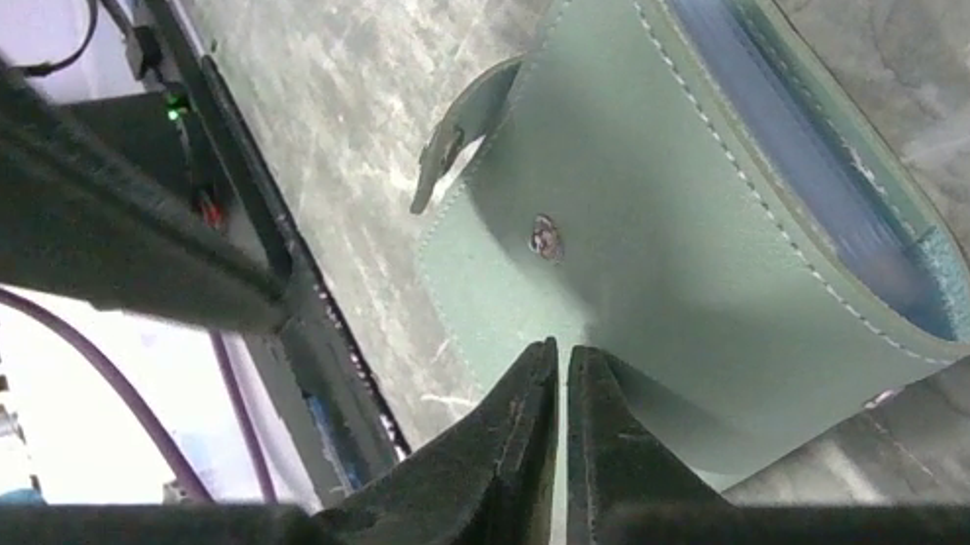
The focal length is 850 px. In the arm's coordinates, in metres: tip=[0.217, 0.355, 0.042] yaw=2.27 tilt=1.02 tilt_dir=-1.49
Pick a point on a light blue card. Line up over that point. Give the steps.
Light blue card: pixel (824, 171)
Where the gripper would land: (690, 318)
Offset right in the image ≈ 0.038 m
Offset up in the image ≈ 0.039 m
Image right, in the arm's axes = (cos(yaw), sin(yaw)) = (cos(2.27), sin(2.27)) = (-0.644, 0.765)
Image up, in the arm's axes = (-sin(yaw), cos(yaw)) = (-0.765, -0.644)
Move = offset right · image right + offset up · image up = 0.038 · (-0.644, 0.765) + 0.039 · (-0.765, -0.644) = (-0.054, 0.004) m
Goal = tip + move = (0.217, 0.355) + (-0.054, 0.004) = (0.163, 0.359) m
Distance to move = √((-0.054)² + 0.004²) = 0.054 m
Lined up already (within 0.02 m)? 0.054 ≥ 0.02, so no
